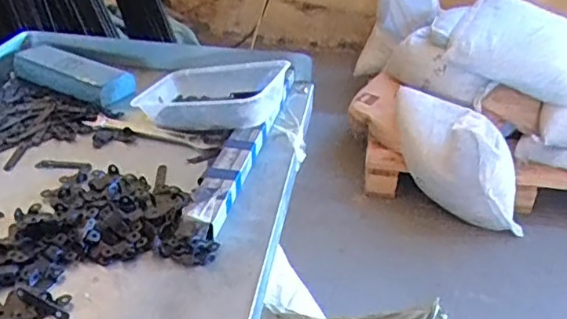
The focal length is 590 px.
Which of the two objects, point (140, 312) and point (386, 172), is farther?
point (386, 172)

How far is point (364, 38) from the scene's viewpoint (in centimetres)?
266.1

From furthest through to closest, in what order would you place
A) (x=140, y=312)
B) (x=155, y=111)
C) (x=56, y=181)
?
(x=155, y=111) > (x=56, y=181) > (x=140, y=312)

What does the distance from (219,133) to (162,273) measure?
8.26 inches

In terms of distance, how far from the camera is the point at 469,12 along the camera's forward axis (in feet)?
7.573

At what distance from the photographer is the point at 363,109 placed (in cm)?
212.0

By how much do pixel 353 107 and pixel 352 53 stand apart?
52.9 centimetres

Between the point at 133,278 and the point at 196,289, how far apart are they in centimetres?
5.1

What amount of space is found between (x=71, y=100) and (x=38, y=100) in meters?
0.037

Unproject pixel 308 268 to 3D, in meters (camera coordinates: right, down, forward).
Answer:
(0.076, 0.332, 1.807)

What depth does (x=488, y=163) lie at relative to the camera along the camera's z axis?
1.849 metres

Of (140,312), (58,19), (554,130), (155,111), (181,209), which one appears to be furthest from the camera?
(554,130)

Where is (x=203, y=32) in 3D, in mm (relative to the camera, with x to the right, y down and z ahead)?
(-389, -612, 2856)

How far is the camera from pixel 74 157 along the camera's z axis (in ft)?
1.986

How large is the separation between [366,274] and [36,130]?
1305 millimetres

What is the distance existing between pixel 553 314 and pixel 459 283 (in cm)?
25.8

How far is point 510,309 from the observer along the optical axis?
1658mm

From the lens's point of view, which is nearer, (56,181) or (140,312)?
(140,312)

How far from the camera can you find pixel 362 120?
2131mm

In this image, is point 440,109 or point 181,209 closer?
point 181,209

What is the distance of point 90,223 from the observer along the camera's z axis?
494mm

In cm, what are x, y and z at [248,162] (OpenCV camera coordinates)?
(-3.4, 0.3, 58.2)

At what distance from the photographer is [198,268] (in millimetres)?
474
